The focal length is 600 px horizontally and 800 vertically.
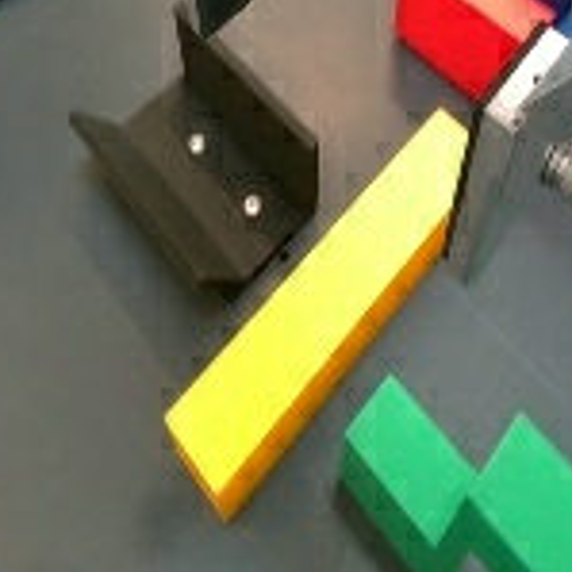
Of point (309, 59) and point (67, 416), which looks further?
point (309, 59)

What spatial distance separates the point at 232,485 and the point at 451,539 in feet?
0.315

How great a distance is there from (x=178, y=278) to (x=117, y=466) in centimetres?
8.5

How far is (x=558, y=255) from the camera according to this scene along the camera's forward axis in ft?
1.125

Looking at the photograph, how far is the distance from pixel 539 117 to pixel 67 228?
31.1 centimetres

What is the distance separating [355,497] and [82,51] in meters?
0.295

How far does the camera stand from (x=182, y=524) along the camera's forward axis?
0.962ft

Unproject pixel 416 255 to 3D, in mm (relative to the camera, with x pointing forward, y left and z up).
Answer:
(310, -68, 12)

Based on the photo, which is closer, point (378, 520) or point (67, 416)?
point (378, 520)

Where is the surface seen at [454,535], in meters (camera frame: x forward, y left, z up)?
(0.218, -0.061, -0.067)

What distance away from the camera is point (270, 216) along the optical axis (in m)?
0.351

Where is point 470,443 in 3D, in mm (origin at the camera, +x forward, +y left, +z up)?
(303, -93, -59)

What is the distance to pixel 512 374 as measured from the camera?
1.038 ft

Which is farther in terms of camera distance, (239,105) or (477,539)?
(239,105)

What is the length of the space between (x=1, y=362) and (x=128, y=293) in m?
0.071

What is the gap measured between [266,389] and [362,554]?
0.243 feet

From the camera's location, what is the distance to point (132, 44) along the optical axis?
0.421 metres

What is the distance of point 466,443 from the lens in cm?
30.3

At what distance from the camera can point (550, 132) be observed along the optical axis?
0.106m

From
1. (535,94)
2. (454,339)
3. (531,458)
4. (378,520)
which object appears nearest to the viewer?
(535,94)

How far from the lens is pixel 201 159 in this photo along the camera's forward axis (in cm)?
36.9

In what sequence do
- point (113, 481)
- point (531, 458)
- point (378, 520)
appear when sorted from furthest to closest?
point (113, 481)
point (378, 520)
point (531, 458)

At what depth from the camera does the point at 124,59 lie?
41.5 centimetres
